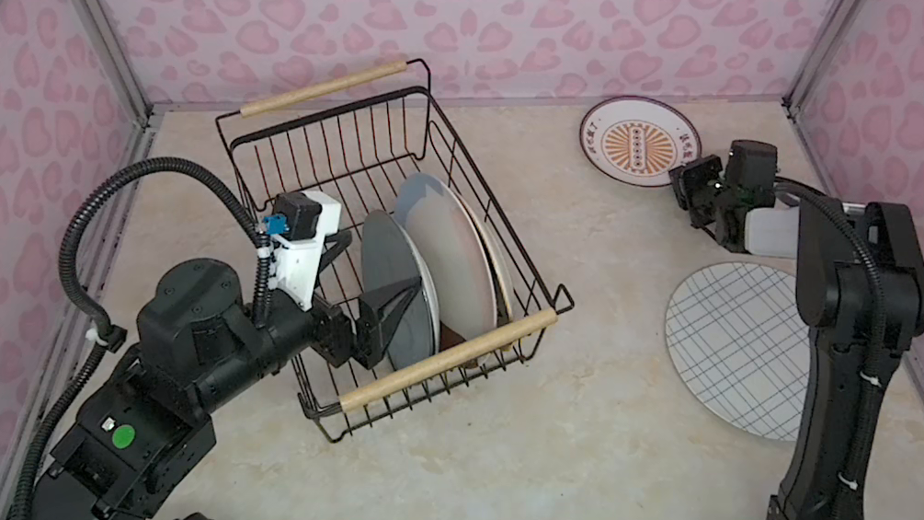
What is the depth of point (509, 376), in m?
0.91
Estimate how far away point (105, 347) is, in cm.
52.3
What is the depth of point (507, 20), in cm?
113.2
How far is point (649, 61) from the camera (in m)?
1.21
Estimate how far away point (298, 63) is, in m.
1.20
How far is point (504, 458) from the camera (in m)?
0.84
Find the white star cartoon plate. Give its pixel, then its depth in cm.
(495, 266), 78.5 cm
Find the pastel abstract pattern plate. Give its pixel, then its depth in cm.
(467, 294), 84.1 cm
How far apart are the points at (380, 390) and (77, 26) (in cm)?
76.5
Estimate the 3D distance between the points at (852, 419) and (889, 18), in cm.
67.7
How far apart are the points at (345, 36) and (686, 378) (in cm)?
73.5
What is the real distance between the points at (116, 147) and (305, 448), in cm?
65.8
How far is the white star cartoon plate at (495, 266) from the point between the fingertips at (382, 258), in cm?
18.2
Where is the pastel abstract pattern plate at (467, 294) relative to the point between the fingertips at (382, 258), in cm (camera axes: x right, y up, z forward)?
8.9, -7.2, 19.2
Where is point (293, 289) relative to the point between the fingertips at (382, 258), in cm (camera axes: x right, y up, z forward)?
-6.7, -1.4, -8.5
